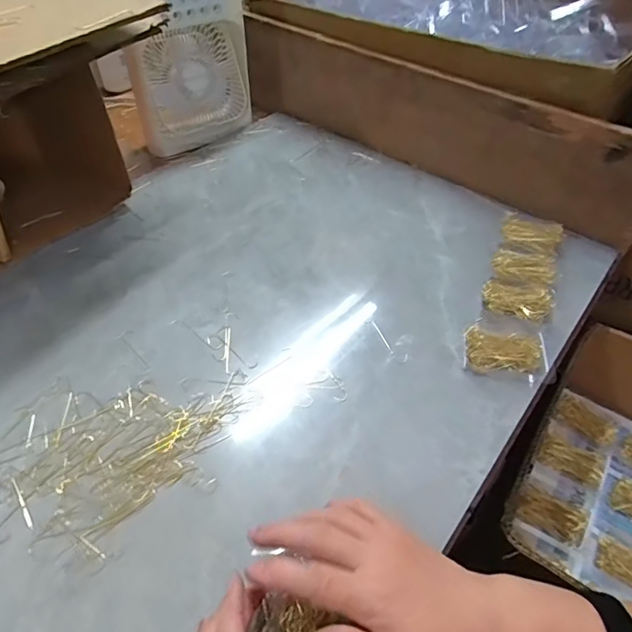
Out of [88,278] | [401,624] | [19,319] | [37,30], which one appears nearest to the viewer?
[401,624]

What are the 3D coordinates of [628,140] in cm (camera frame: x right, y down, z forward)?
(35.9, -20.2, 53.0)

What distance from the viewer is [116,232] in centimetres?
61.1

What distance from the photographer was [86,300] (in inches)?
20.39

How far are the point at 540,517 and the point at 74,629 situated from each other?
49.4cm

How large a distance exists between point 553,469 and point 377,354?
308 millimetres

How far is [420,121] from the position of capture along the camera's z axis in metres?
0.678

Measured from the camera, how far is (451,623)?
0.945 ft

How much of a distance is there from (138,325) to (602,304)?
0.670 metres

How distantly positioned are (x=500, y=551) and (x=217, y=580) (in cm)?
28.3

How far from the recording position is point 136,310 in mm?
510

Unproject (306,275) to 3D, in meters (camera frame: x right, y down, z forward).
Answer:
(-0.011, -0.050, 0.566)

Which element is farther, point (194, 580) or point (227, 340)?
point (227, 340)

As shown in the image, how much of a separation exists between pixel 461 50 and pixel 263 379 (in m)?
0.531

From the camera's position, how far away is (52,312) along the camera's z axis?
504 mm

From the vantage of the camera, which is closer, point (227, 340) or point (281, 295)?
point (227, 340)

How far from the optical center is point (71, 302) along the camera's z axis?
51.5 centimetres

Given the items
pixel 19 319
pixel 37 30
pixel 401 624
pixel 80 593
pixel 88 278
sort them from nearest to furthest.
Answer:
1. pixel 401 624
2. pixel 80 593
3. pixel 37 30
4. pixel 19 319
5. pixel 88 278

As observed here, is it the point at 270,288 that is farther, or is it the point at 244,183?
the point at 244,183

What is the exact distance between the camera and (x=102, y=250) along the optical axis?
1.918 ft

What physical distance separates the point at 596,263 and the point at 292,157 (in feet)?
1.517

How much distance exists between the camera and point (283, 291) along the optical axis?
0.549 metres

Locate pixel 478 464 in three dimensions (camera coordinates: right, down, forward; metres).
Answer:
(0.139, 0.127, 0.412)
